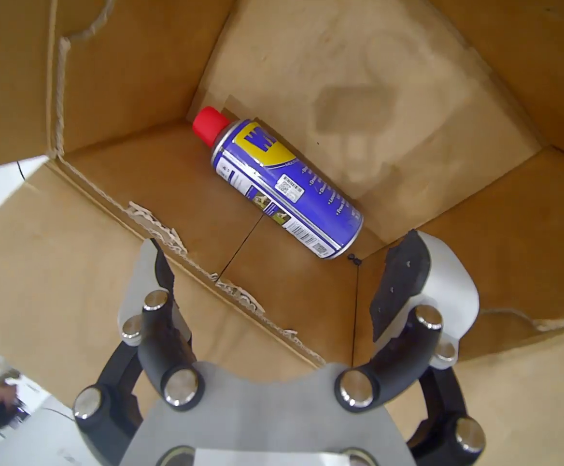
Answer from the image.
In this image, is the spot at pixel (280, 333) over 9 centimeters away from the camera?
yep

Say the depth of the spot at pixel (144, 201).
It's 6.7 inches away.

